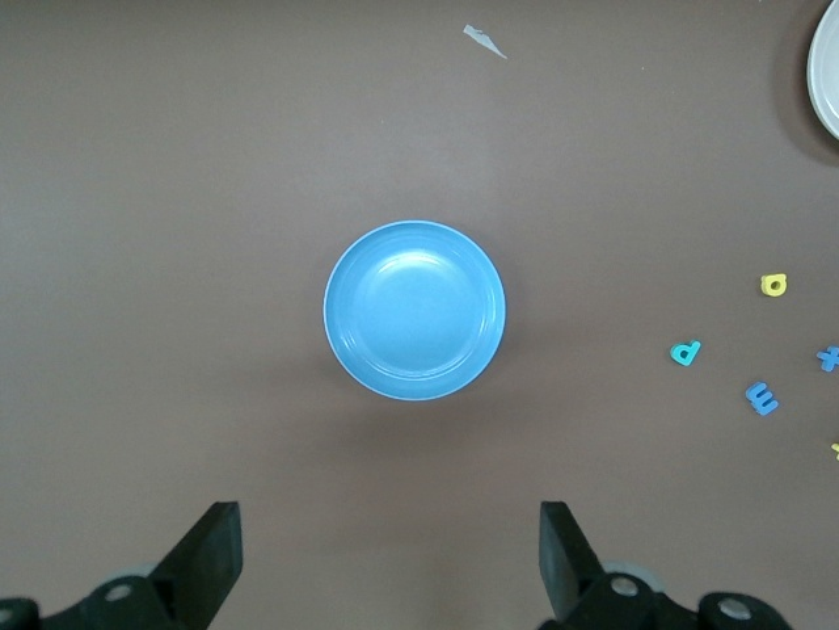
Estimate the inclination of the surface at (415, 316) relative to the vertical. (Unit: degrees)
88

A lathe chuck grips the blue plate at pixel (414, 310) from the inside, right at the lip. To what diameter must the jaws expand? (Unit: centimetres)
18.4

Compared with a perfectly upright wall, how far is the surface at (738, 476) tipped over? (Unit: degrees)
90

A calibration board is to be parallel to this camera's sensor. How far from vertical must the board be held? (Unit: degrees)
82

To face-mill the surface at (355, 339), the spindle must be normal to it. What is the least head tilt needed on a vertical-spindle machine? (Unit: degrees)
22

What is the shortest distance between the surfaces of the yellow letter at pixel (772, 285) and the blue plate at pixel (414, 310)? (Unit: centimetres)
29.8

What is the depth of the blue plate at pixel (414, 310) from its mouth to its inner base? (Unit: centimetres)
1.9

